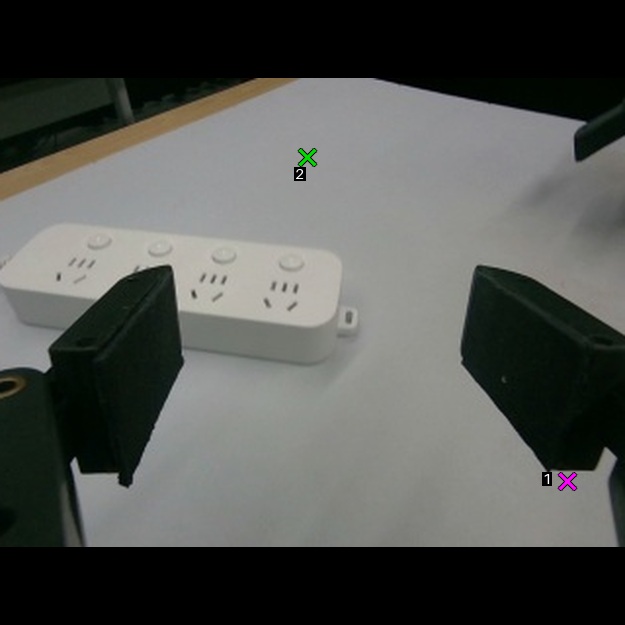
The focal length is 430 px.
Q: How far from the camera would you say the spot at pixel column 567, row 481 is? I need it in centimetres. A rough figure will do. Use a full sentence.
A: The spot at pixel column 567, row 481 appears at a camera distance of 20 cm.
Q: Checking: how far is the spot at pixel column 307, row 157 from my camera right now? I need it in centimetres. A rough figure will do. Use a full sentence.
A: The spot at pixel column 307, row 157 appears at a camera distance of 43 cm.
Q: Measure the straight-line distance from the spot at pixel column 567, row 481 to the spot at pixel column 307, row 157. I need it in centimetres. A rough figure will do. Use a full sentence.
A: Taking depth into account, the spot at pixel column 567, row 481 and the spot at pixel column 307, row 157 are 35 cm apart.
